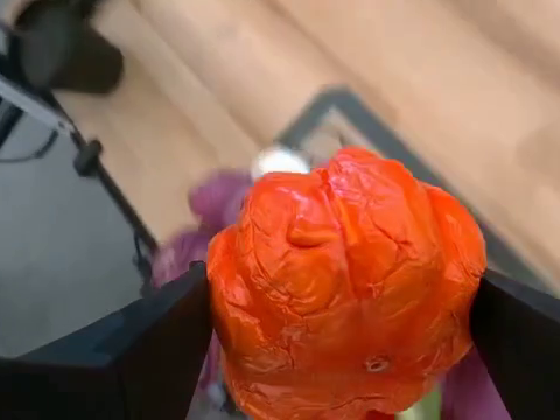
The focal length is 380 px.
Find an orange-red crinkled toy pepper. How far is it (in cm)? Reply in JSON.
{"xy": [344, 280], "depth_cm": 8.3}
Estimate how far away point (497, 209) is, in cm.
36.7
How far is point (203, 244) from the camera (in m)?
0.243
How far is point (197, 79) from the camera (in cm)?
49.8
